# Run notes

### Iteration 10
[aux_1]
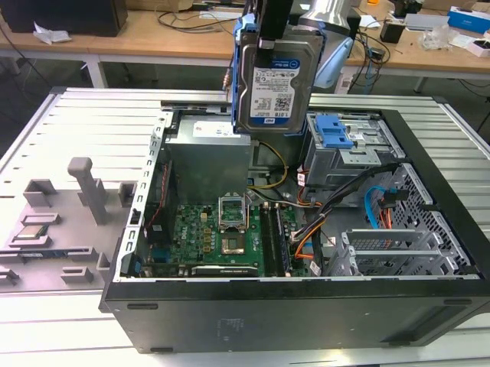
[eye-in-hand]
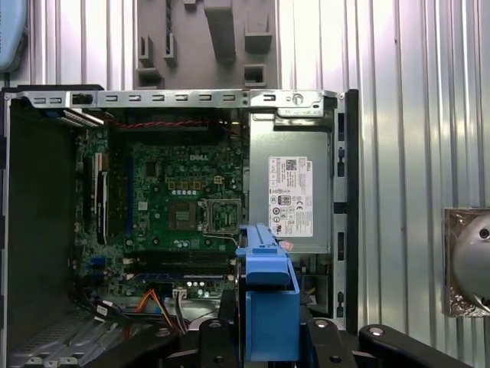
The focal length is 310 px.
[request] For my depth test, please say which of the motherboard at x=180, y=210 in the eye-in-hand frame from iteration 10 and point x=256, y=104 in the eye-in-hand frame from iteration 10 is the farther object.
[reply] the motherboard at x=180, y=210 in the eye-in-hand frame from iteration 10

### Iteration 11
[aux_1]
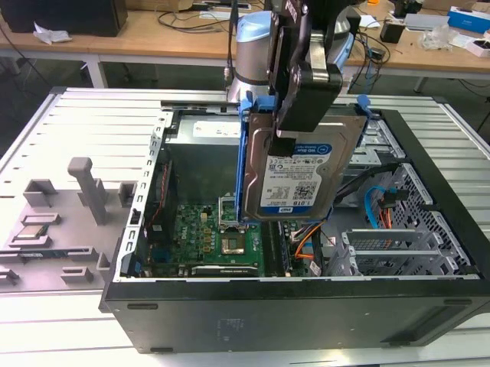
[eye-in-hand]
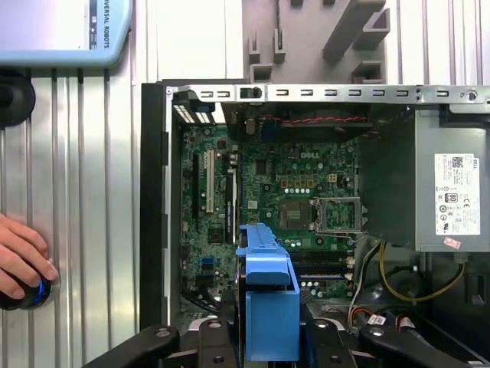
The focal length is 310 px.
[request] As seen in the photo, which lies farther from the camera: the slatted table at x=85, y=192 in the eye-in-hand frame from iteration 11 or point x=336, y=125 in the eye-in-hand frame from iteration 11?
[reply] the slatted table at x=85, y=192 in the eye-in-hand frame from iteration 11
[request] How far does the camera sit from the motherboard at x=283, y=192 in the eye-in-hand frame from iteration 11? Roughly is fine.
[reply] 43cm
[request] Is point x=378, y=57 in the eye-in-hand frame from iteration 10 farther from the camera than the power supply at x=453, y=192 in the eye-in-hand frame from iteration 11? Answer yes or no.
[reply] yes
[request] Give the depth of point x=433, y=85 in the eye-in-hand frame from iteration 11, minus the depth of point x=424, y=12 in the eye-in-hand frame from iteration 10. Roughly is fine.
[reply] -18cm
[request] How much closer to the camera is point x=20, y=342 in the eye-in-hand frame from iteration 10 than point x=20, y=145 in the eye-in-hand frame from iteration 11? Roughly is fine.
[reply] 13cm
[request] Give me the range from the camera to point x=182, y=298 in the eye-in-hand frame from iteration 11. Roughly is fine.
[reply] 43cm
